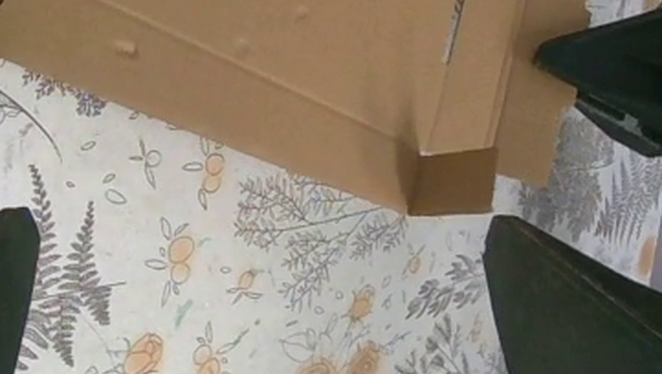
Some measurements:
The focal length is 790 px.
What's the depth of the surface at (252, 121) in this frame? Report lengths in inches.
About 10.9 in.
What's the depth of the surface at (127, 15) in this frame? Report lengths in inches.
About 9.5 in.
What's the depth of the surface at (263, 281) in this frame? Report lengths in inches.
About 14.1 in.
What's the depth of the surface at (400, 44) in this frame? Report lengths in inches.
About 12.7 in.
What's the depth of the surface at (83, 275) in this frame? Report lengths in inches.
About 11.1 in.
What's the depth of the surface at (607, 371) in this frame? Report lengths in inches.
About 4.0 in.
